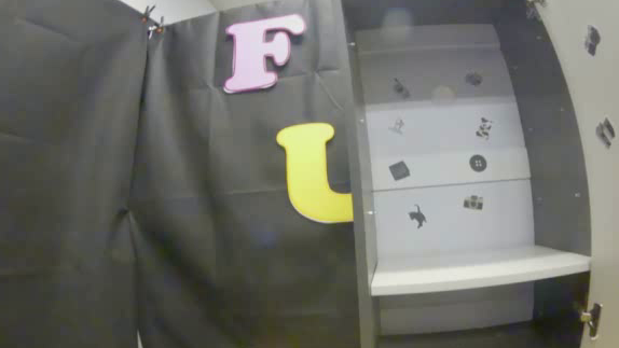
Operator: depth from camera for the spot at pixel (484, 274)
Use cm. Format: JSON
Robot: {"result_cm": 45.6}
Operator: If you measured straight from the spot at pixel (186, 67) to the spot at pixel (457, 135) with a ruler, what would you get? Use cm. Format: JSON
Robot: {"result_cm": 94.6}
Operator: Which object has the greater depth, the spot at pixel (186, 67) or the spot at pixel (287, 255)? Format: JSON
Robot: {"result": "spot at pixel (186, 67)"}
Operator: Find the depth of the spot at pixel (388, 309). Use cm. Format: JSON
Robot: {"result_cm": 70.2}
